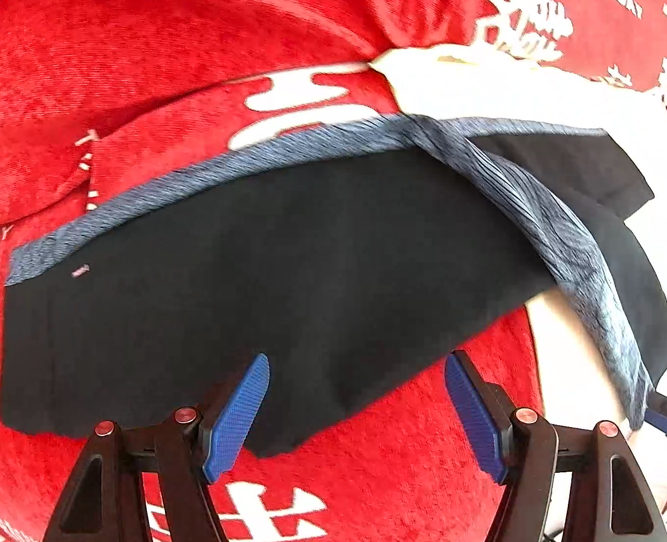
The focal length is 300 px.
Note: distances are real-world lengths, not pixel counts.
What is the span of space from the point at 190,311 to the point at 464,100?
346 millimetres

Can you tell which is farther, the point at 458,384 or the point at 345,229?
the point at 345,229

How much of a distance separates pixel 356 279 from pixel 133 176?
25.9 centimetres

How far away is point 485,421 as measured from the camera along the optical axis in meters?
0.07

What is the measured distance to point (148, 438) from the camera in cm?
6.5

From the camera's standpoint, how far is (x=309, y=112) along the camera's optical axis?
0.27 m

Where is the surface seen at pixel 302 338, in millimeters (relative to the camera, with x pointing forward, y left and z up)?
(190, 20, -43)

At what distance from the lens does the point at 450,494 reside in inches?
6.44

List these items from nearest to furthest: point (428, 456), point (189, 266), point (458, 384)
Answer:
1. point (458, 384)
2. point (428, 456)
3. point (189, 266)

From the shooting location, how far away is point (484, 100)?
28.5 centimetres

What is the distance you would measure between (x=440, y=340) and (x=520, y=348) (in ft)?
0.23

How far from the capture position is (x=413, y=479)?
0.550 feet

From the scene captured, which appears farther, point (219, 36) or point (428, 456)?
point (219, 36)

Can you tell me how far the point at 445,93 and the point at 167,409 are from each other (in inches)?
15.73

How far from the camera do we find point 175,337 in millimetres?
193

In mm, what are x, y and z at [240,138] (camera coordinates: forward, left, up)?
(259, 91, 126)

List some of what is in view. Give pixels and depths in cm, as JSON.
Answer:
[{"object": "white cloth", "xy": [525, 92], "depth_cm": 30.2}, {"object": "blue-grey waistband", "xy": [265, 156], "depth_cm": 22.8}, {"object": "red printed cloth", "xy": [205, 38], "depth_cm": 20.7}]

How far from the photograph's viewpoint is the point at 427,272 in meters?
0.20
